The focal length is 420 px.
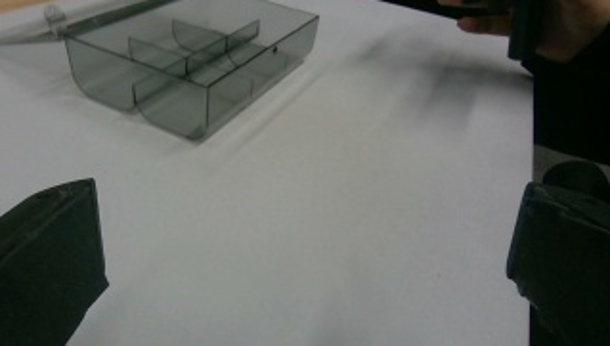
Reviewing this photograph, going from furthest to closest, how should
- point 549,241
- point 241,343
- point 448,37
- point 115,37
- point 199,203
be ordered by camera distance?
point 448,37 → point 115,37 → point 199,203 → point 241,343 → point 549,241

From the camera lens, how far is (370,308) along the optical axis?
8.05 inches

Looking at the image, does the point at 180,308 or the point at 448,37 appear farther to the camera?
the point at 448,37

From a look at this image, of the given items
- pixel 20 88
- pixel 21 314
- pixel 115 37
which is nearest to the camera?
pixel 21 314

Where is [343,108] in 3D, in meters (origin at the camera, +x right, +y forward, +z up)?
(0.031, 0.355, 0.055)

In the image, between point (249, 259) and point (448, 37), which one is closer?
point (249, 259)

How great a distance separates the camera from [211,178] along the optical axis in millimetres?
256

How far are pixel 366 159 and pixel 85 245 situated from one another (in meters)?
0.242

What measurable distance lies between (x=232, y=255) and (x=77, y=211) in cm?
14.3

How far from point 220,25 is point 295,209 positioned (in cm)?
26.7

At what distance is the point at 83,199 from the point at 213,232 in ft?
0.488

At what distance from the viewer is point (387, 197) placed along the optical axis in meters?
0.273

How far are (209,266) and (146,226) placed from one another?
4.4 centimetres

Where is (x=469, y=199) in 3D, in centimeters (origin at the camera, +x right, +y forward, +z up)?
(10.9, 28.8, -1.8)

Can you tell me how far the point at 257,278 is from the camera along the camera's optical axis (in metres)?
0.205

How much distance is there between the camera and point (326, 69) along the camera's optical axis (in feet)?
1.341

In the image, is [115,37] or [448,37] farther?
[448,37]

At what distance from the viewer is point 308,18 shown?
391 mm

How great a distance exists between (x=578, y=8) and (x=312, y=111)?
10.21 inches

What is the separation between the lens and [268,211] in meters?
0.243

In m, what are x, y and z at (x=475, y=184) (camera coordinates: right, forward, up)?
(0.119, 0.303, -0.008)

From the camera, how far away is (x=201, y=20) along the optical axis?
16.76 inches

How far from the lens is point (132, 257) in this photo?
0.200 m
